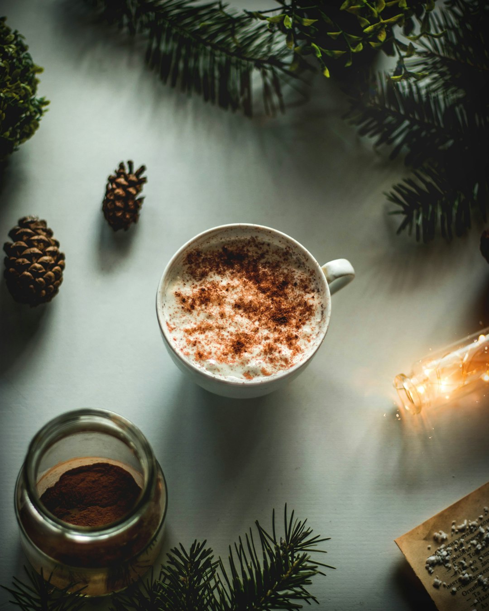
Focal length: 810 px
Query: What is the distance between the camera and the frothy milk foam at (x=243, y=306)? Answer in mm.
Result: 456 millimetres.
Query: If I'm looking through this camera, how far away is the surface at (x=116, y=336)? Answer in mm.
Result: 498 millimetres, roughly.
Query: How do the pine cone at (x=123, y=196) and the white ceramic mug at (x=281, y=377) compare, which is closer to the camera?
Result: The white ceramic mug is closest.
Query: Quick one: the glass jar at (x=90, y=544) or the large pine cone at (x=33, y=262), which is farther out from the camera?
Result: The large pine cone, it's more distant.
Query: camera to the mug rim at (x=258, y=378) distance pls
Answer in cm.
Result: Looks like 43.5 centimetres.
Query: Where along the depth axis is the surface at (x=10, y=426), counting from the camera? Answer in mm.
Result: Depth: 481 millimetres.
